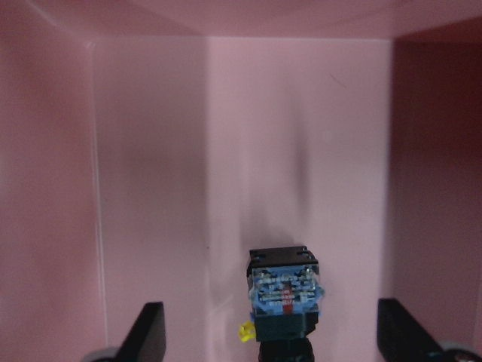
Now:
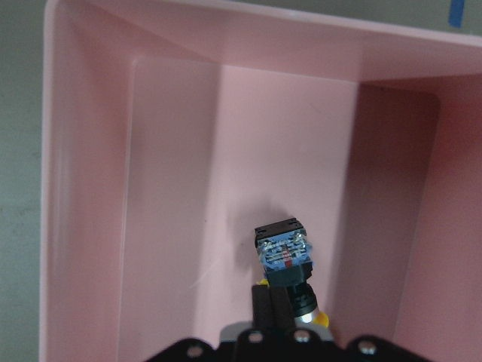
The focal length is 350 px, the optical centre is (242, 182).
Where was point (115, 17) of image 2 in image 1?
out of view
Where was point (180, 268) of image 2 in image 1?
hidden
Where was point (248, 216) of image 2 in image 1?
[238, 241]
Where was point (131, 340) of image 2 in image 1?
out of view
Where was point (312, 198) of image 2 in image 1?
[322, 207]
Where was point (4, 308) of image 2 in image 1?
out of view
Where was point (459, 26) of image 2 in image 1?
out of view
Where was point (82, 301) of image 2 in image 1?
out of view
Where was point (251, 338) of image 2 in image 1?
on the gripper
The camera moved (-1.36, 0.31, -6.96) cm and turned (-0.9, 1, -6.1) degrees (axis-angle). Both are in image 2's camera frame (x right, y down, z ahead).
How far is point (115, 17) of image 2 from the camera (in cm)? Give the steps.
In image 1: out of view, so can't triangulate
Depth: about 16.6 cm
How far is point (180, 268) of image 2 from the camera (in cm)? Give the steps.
In image 1: hidden, so can't triangulate
Depth: about 26.0 cm
